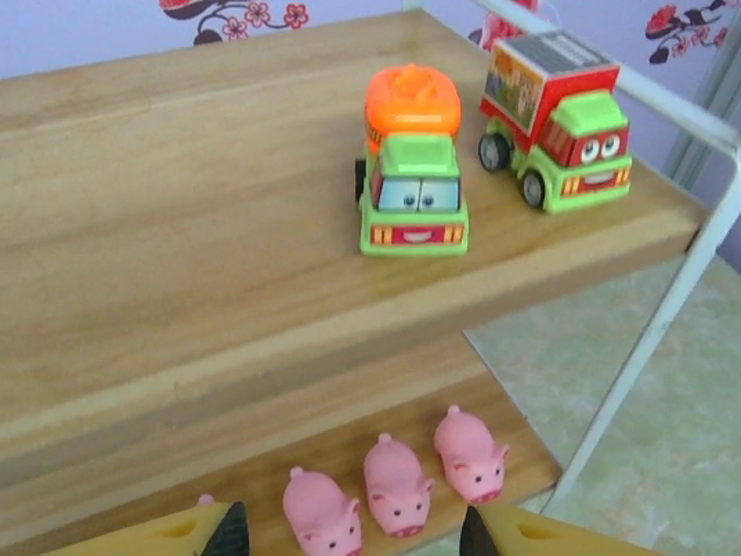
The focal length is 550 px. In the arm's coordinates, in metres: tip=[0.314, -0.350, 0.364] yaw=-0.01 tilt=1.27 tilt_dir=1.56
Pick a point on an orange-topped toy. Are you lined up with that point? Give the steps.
Orange-topped toy: at (412, 205)
Spot straight below the gripper: (354, 526)
Gap right in the picture ≈ 0.013 m
Gap up in the picture ≈ 0.077 m
Picture right, in the arm's axes = (cos(yaw), sin(yaw)) = (cos(-0.01), sin(-0.01)) = (1.000, -0.010)
Picture up, in the arm's axes = (-sin(yaw), cos(yaw)) = (0.010, 1.000)
Move = gap right · picture right + gap up · picture up = 0.013 · (1.000, -0.010) + 0.077 · (0.010, 1.000) = (0.014, 0.077) m
Target = tip + move = (0.314, -0.350) + (0.014, 0.077) = (0.328, -0.273) m
Distance to move = √(0.014² + 0.077²) = 0.078 m
Lined up (within 0.02 m)? 0.078 ≥ 0.02, so no
